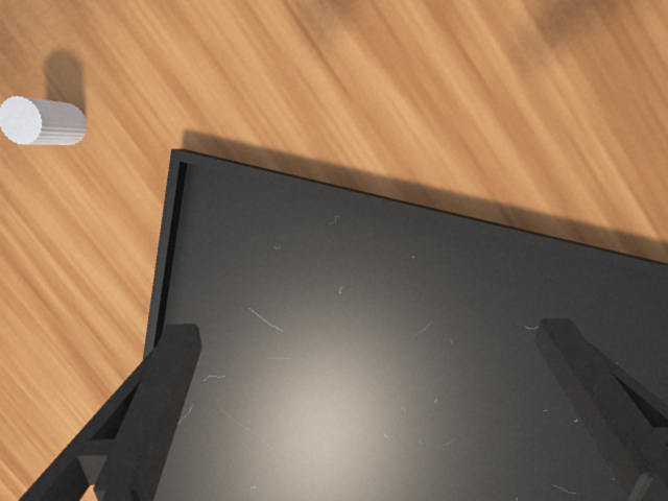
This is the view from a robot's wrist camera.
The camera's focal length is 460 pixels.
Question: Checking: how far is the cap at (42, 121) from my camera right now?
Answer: ~6.5 inches

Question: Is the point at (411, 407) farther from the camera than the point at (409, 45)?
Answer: yes

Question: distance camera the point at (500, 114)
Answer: ~6.8 inches

